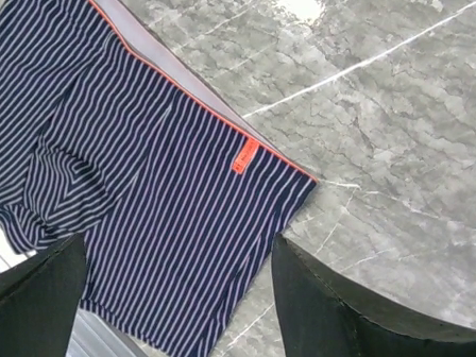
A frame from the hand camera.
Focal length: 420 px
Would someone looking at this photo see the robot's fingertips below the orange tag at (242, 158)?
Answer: Yes.
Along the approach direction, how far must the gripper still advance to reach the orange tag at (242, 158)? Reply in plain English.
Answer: The orange tag at (242, 158) is 0.159 metres ahead.
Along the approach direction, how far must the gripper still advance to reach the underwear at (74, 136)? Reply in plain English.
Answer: The underwear at (74, 136) is 0.210 metres ahead.
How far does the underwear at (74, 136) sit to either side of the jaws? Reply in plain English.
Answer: It's 0.105 metres left.
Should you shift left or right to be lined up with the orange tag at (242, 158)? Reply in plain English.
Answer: Right, that's it.
